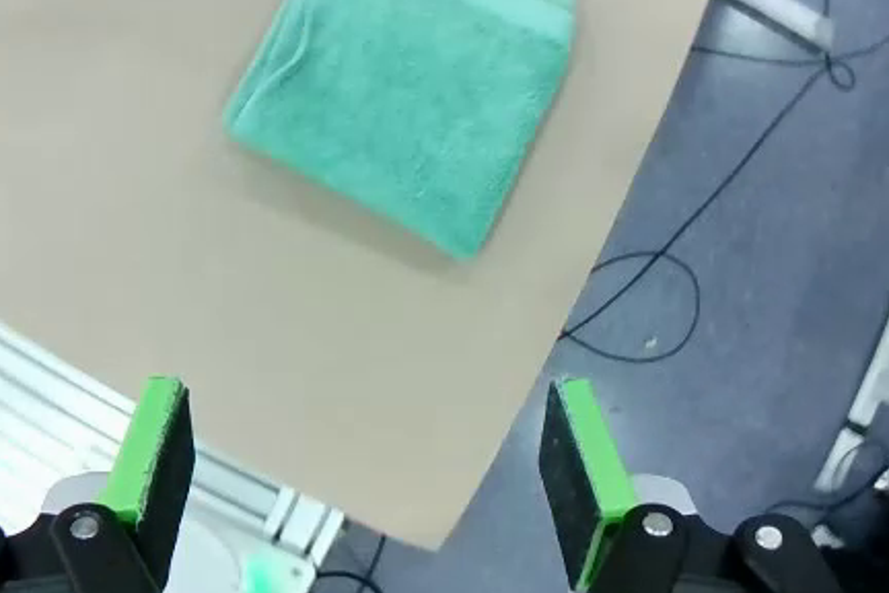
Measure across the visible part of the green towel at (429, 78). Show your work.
Real span ≈ 17.8 cm
Opposite edges: (283, 2), (535, 134)
Apparent span = √((535 - 283)² + (134 - 2)²) = 284 px
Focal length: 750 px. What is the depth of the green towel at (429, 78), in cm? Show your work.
Distance = focal length × real span / apparent span = 750 × 17.8 / 284 = 47.0 cm
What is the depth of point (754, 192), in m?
1.297
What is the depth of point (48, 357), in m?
0.630
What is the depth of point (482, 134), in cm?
44.6
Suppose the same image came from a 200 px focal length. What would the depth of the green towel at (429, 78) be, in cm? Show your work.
Distance = focal length × real span / apparent span = 200 × 17.8 / 284 = 12.5 cm
